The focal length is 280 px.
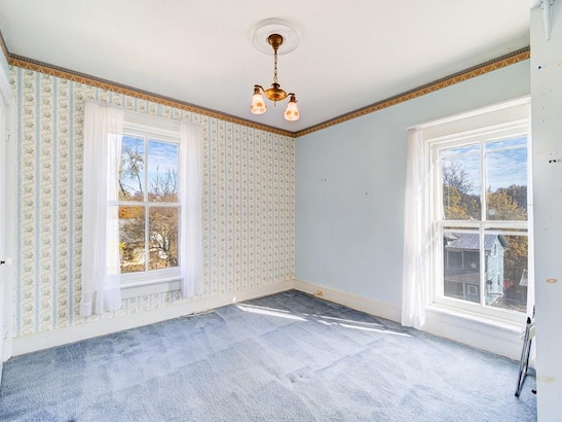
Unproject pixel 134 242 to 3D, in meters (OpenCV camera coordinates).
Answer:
(-1.67, 0.36, 3.24)

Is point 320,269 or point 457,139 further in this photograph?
point 320,269

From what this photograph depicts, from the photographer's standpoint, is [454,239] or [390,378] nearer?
[390,378]

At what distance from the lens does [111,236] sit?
291 centimetres

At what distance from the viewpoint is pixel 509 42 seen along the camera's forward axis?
2263mm

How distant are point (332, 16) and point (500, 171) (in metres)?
2.06

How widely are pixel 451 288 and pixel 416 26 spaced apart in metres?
2.47

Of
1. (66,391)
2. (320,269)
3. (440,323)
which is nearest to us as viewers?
(66,391)

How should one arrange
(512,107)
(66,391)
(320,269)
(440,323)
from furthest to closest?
(320,269), (440,323), (512,107), (66,391)

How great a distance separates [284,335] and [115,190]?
2.31 m

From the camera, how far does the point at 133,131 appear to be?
323 centimetres

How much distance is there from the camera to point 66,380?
218 centimetres

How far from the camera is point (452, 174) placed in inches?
117

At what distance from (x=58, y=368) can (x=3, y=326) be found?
0.58 meters

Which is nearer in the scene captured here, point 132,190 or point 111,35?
point 111,35

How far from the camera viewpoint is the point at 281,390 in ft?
6.75

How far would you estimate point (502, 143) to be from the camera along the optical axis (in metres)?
2.63

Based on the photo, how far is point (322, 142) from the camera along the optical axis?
14.0 ft

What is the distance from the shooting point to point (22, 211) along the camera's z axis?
8.34 ft

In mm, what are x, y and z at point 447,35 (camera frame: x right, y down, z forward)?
(1272, -1338, 2176)

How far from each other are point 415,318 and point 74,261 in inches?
138

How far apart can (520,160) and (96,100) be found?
4.08 m

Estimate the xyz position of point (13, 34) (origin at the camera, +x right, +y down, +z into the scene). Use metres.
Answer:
(-2.05, -1.35, 2.20)
